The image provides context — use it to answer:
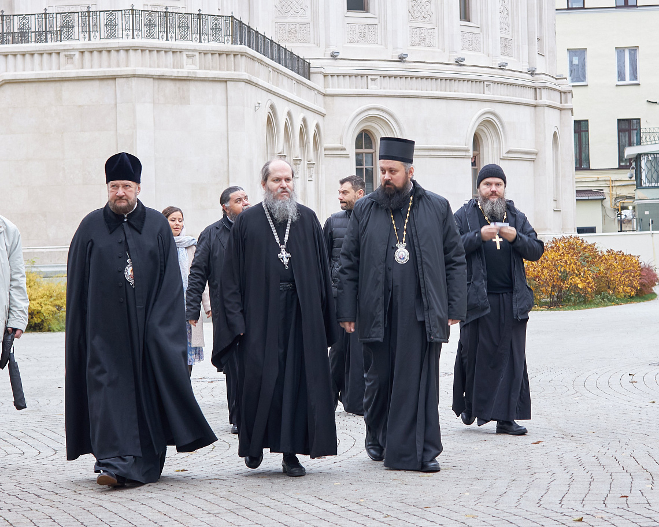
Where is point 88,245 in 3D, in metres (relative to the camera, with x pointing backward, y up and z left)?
(-6.79, 0.12, 1.60)

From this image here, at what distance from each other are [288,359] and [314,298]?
0.46 m

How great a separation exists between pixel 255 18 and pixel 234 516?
86.7 ft

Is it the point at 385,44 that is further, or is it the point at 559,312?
the point at 385,44

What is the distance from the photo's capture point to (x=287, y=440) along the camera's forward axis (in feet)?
22.1

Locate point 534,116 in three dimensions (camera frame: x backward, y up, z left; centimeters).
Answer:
(-3816, 548, -764)

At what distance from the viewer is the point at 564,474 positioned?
262 inches

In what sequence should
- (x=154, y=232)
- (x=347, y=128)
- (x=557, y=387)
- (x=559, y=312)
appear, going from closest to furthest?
1. (x=154, y=232)
2. (x=557, y=387)
3. (x=559, y=312)
4. (x=347, y=128)

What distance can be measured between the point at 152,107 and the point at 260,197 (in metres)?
3.02

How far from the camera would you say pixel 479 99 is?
35312mm

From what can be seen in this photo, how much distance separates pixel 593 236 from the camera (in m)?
34.2

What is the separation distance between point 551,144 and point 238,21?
19.1 m

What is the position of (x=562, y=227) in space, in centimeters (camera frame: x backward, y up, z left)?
(-4006, 141, -911)

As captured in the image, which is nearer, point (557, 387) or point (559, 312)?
point (557, 387)

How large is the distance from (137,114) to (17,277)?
45.9 ft

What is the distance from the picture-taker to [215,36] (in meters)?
22.3

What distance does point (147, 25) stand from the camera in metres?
21.8

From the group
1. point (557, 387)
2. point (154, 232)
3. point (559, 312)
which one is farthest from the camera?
point (559, 312)

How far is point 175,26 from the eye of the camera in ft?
72.1

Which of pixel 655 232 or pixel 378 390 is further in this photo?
pixel 655 232

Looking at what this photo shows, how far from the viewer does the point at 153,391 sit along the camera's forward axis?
6.61 m

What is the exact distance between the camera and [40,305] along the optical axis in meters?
18.2

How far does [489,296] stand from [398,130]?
25134 mm
